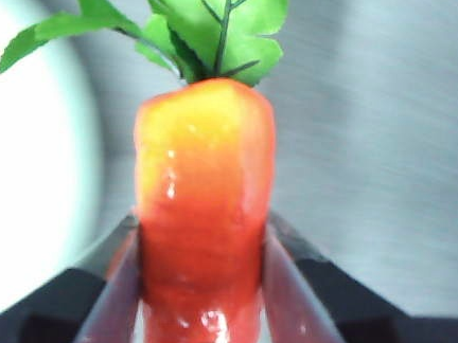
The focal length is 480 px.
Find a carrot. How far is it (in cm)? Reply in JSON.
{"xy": [205, 136], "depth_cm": 10.6}
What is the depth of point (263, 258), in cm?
11.3
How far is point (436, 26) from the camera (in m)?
0.185
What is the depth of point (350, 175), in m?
0.183
